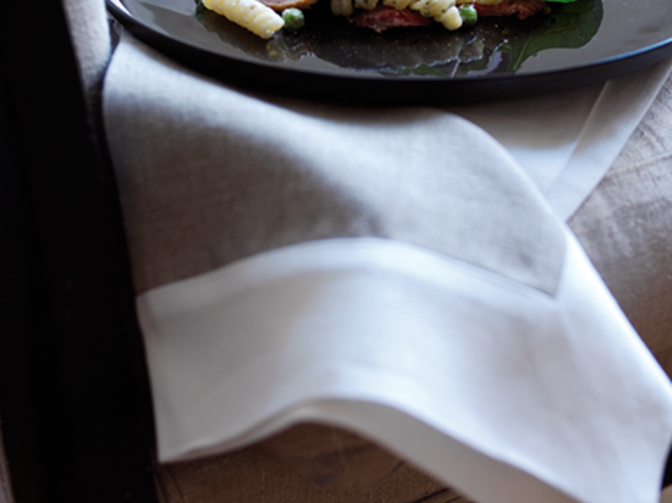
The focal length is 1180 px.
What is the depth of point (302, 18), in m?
0.493
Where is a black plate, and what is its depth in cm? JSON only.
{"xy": [427, 56], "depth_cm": 48.2}
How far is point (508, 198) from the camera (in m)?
0.431
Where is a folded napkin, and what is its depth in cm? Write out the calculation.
Pixel: (394, 286)
Edges: (105, 130), (671, 430)
Size in pixels = sqrt((671 - 105)^2 + (430 - 130)^2) = 641 px
Actual size: about 22.5 cm
Distance = focal length * actual size / size in pixels = 1180 * 22.5 / 641 = 41.4 cm
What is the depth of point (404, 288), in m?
0.408
